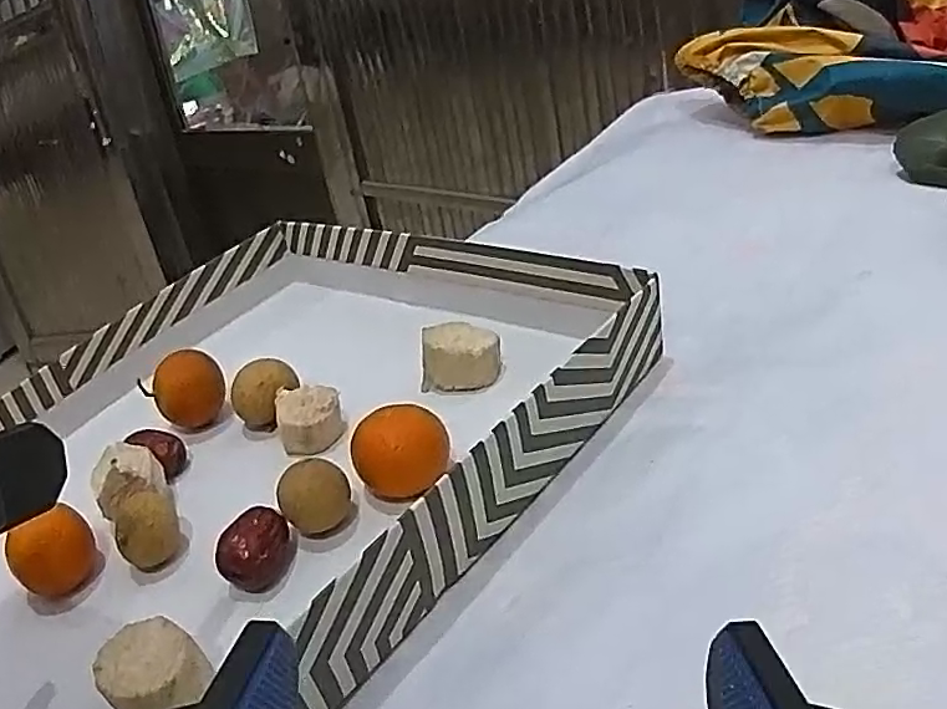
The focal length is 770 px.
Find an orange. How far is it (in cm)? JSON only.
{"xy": [397, 442], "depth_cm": 24.2}
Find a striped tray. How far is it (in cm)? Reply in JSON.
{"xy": [356, 622], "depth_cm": 18.6}
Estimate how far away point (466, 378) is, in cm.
29.4
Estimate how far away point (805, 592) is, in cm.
19.8
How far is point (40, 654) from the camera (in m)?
0.220
